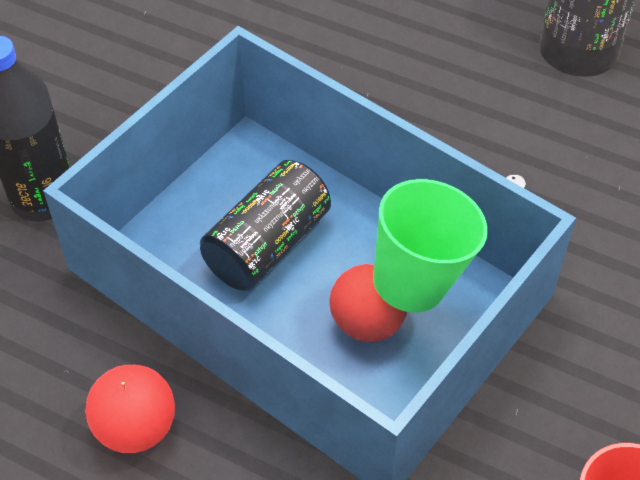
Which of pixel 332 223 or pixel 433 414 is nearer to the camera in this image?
pixel 433 414

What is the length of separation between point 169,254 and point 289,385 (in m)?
0.233

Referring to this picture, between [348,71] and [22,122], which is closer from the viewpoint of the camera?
[22,122]

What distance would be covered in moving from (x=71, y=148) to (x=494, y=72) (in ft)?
1.504

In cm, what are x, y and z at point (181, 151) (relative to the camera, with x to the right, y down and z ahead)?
(-13.7, -8.8, 113.6)

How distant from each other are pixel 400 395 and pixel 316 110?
0.291 meters

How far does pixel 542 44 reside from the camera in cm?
125.1

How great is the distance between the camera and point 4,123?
39.87 inches

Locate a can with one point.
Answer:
[265, 225]

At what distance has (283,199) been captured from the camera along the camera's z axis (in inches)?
41.64

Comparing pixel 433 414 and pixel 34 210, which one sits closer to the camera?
pixel 433 414

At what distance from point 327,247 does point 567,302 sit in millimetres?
232

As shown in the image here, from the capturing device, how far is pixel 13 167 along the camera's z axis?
106.2 cm

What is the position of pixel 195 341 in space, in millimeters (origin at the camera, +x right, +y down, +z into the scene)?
(-109, 89, 1003)

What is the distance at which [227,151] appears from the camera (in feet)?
3.859

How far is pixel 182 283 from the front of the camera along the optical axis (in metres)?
0.941

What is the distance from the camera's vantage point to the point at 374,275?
98.8 centimetres

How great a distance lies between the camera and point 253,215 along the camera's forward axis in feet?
3.429
